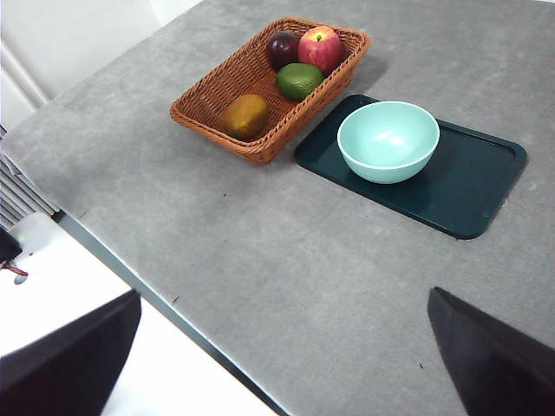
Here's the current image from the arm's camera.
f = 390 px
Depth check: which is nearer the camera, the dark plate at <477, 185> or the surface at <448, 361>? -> surface at <448, 361>
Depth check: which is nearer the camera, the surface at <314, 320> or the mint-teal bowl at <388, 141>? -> surface at <314, 320>
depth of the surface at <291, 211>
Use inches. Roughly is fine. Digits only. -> 20
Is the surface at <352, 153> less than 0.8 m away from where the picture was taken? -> Yes
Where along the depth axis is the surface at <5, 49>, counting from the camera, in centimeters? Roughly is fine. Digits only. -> 124
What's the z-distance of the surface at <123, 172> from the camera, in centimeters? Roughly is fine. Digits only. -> 61
